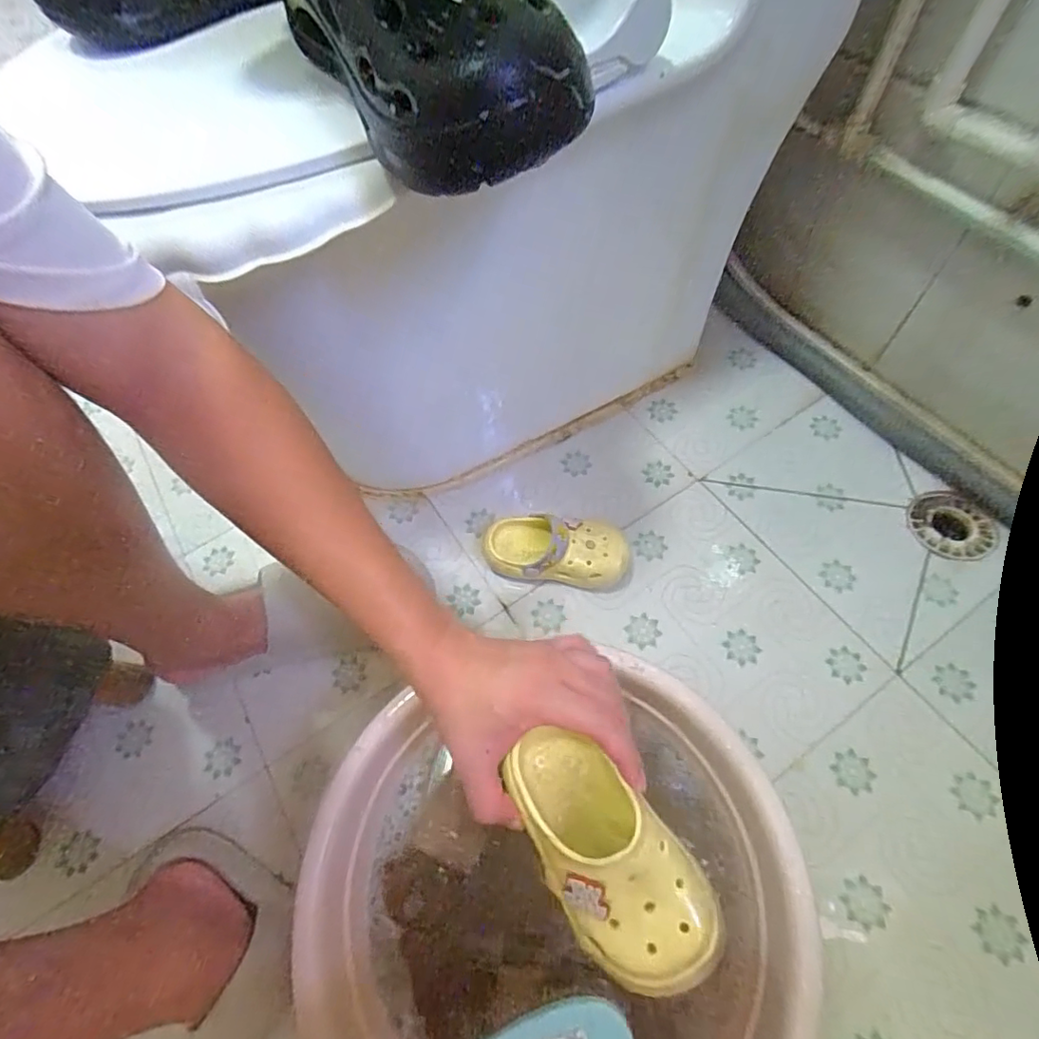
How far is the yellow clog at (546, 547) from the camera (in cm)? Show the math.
Edge pixels: (480, 540), (631, 561)
Real span ≈ 17.6 cm
Span in pixels = √((631 − 480)² + (561 − 540)²) = 152 px
Focal length ≈ 530 px
Distance from the camera = focal length × real span / span in pixels = 530 × 17.6 / 152 = 61.4 cm
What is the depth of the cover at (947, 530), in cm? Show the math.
Edge pixels: (908, 525), (998, 525)
Real span ≈ 10.7 cm
Span in pixels = 998 − 908 = 90 px
Distance from the camera = focal length × real span / span in pixels = 530 × 10.7 / 90 = 63.0 cm
